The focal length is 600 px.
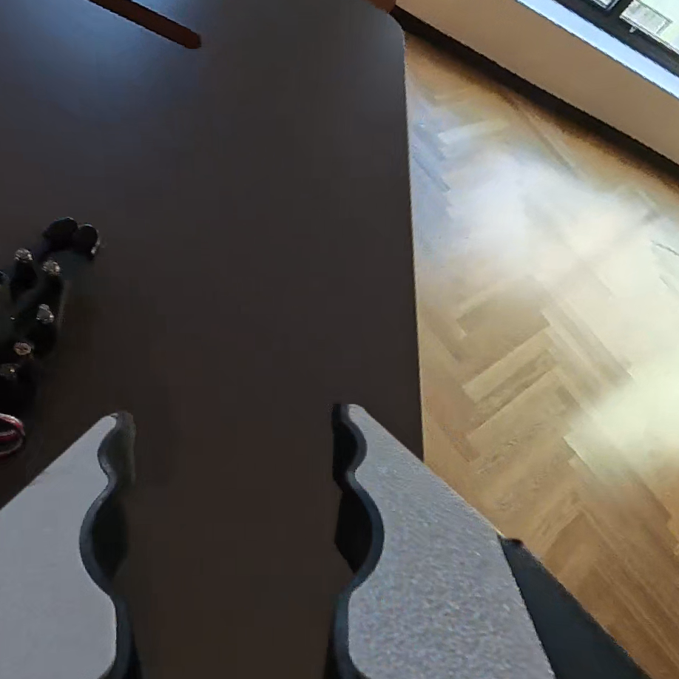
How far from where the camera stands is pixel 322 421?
27.7 cm

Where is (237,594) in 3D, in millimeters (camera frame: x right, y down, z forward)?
(-39, 96, 207)

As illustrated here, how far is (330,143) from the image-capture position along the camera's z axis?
1.362ft

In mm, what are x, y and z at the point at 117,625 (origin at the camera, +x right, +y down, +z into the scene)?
(-29, 37, 69)

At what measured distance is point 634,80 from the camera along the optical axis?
3.585 m

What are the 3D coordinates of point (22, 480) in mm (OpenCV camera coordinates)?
(-113, 49, 191)

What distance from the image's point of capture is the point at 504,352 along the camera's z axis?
2.272m

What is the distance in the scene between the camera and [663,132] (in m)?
3.815

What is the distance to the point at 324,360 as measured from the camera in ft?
0.988

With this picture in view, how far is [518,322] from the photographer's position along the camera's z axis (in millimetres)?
2429

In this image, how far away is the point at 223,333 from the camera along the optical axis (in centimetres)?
27.9

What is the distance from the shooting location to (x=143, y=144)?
1.072ft
